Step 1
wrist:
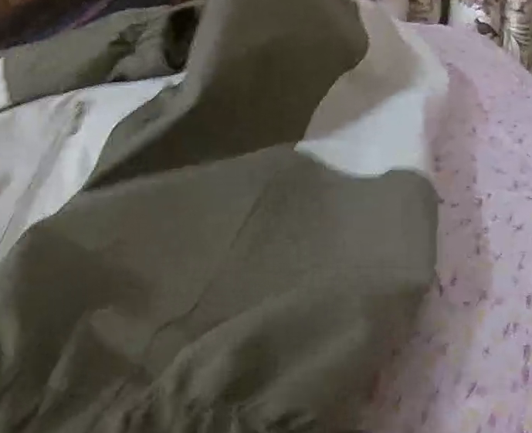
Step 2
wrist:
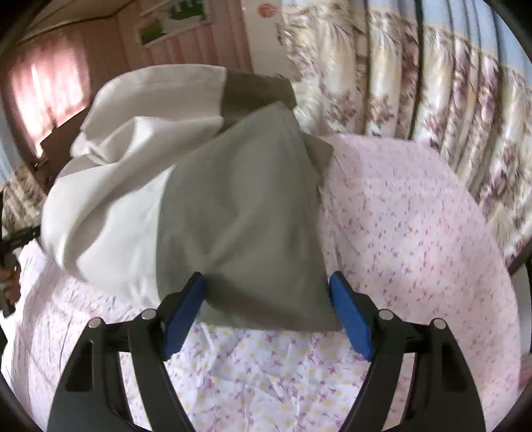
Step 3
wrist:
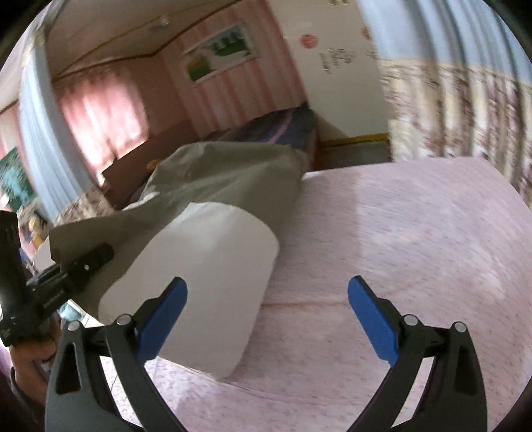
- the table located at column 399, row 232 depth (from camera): 256 mm
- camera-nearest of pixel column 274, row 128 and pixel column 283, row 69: Pixel column 274, row 128
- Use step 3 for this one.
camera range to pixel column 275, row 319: 230 mm
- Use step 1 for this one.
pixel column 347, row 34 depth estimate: 269 mm
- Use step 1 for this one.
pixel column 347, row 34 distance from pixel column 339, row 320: 201 mm
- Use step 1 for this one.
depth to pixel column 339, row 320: 126 mm
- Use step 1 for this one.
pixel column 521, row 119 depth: 289 mm
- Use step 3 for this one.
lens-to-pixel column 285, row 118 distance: 2198 mm
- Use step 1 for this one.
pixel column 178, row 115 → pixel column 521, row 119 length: 224 mm
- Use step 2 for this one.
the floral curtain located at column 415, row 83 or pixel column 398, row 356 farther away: The floral curtain located at column 415, row 83
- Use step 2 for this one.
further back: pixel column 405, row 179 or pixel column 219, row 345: Pixel column 405, row 179
